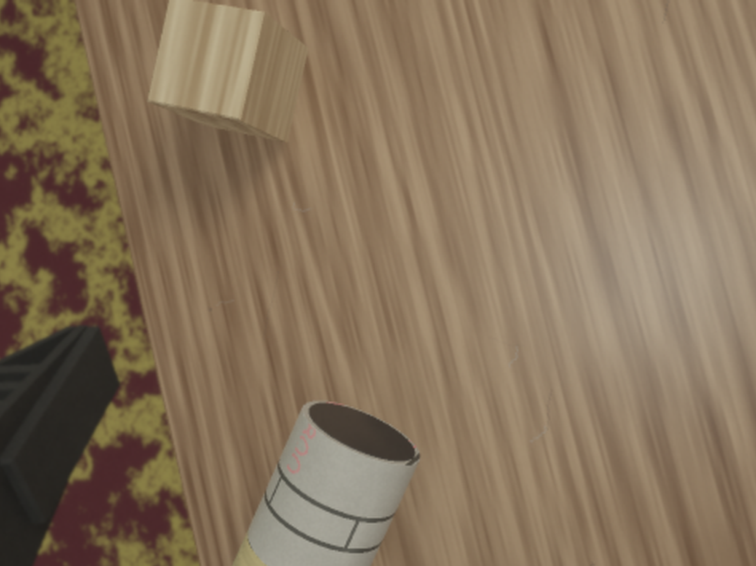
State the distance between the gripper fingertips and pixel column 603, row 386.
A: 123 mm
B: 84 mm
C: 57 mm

B

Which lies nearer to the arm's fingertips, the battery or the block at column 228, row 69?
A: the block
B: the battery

B

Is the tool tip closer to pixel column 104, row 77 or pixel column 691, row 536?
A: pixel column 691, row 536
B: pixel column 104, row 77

A

